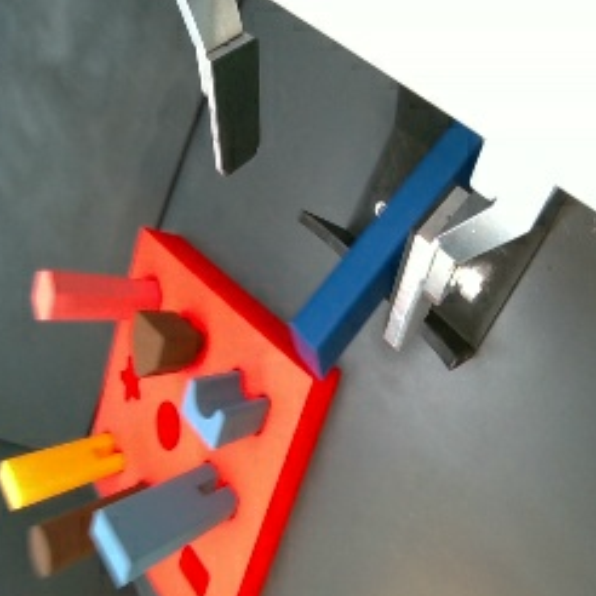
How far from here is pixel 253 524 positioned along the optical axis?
0.301 metres

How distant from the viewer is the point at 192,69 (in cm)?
39.4

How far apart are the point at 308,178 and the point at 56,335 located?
35.3 cm

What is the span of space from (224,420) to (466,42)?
0.227 metres

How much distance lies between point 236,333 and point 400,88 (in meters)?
0.188

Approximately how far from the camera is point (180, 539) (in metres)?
0.262

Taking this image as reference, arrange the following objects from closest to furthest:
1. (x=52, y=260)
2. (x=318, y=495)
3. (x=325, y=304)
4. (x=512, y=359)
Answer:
(x=325, y=304) → (x=512, y=359) → (x=318, y=495) → (x=52, y=260)

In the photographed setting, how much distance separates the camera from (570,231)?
23.9 centimetres

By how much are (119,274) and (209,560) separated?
0.888 ft

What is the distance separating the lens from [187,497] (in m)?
0.288

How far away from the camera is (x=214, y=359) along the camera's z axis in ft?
1.077

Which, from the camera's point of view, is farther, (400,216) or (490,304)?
(490,304)

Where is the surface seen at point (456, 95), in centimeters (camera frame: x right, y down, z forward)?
(3.0, -2.9, 7.2)

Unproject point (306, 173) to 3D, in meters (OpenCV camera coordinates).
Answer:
(0.007, -0.084, 0.342)

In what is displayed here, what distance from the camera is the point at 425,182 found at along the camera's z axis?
22.8 cm

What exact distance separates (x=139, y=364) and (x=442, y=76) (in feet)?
0.953

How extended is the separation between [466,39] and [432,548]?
279 millimetres

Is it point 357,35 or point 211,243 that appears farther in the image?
point 211,243

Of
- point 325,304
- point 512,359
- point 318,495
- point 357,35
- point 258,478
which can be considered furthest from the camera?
point 318,495

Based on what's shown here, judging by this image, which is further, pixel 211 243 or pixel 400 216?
pixel 211 243

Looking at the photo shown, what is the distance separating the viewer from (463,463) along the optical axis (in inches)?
10.50

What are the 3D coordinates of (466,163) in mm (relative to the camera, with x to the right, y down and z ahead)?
(102, -61, 232)

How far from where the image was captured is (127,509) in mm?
256
